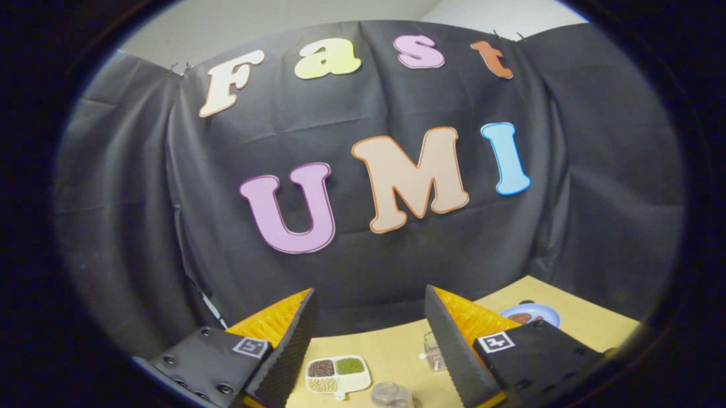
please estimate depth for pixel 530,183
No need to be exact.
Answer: I'd estimate 65cm.
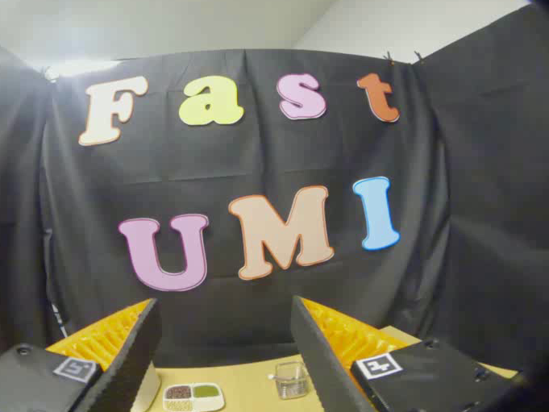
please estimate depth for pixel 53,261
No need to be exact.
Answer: I'd estimate 65cm.
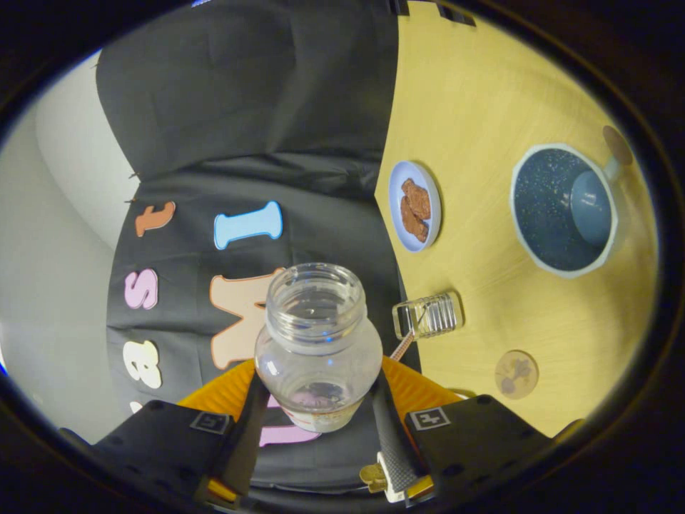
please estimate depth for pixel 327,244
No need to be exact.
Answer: I'd estimate 77cm.
